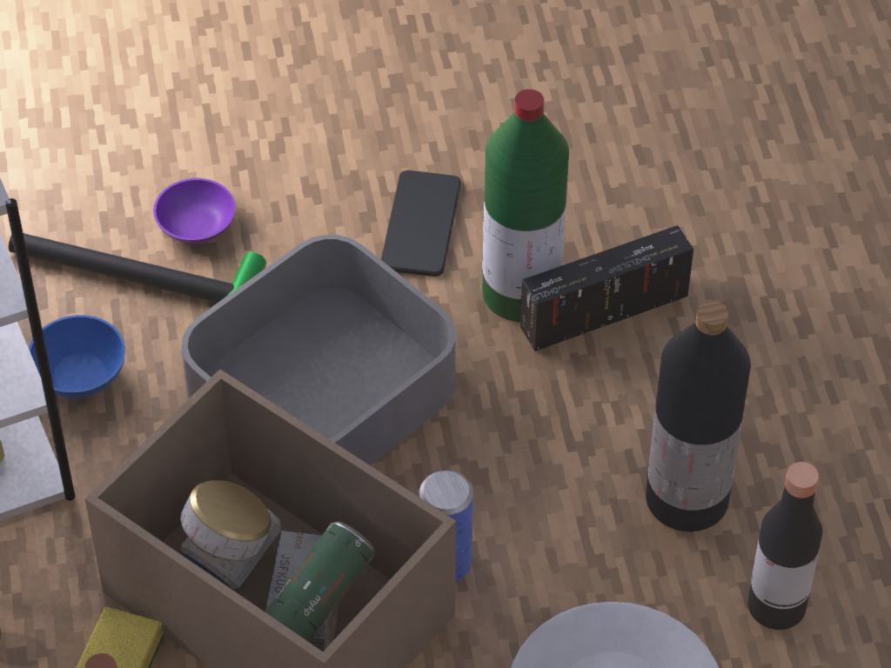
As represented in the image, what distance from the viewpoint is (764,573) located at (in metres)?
2.51

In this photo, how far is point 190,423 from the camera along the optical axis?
254.4cm

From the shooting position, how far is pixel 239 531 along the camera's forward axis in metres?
2.46

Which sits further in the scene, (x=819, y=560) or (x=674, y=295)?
(x=674, y=295)

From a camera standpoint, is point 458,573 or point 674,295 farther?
point 674,295

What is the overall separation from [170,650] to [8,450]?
302 millimetres

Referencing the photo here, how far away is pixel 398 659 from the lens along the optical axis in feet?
8.23

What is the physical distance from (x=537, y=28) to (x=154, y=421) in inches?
28.73

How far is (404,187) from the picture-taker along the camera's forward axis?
2.92 m

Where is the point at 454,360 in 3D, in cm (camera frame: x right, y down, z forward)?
(1.0, 2.8, 271.1)

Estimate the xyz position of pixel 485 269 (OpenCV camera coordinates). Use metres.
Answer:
(0.044, -0.071, 2.784)

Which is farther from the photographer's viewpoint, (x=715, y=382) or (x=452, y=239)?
(x=452, y=239)

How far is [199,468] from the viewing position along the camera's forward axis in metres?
2.61

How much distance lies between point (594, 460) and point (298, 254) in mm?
394

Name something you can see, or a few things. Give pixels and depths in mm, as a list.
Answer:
- bowl (194, 210): 2907 mm

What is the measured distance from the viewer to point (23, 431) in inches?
106.42

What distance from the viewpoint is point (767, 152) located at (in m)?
2.97

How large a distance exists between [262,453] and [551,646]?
355 mm
